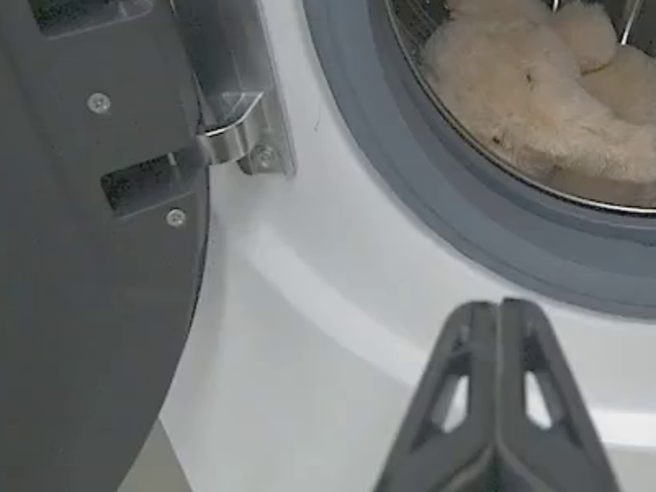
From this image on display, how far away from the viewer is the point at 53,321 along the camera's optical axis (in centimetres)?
35.1

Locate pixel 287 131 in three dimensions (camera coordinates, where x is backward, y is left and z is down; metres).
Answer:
(-0.394, 0.019, -0.053)

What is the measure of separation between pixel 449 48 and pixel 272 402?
235mm

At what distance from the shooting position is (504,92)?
0.475m

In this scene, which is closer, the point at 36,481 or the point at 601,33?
the point at 36,481

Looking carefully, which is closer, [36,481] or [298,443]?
[36,481]

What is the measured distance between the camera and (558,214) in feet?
1.511

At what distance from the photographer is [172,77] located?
1.092 ft

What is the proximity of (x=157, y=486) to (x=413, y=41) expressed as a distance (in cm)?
51.0

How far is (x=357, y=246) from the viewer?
425 mm

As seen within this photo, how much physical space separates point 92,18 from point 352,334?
0.669 ft

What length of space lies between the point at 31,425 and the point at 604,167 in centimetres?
32.9

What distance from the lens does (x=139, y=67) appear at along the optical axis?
0.325m

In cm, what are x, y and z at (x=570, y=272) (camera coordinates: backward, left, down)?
(-40.2, -12.2, 1.4)

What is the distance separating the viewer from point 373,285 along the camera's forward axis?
1.434 feet

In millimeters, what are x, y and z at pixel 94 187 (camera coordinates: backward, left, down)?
(-336, 88, -22)

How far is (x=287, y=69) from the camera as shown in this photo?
1.244 feet

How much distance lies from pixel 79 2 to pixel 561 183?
0.921 ft

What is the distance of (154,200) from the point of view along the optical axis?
352mm

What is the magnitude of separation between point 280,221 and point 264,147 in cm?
4.4
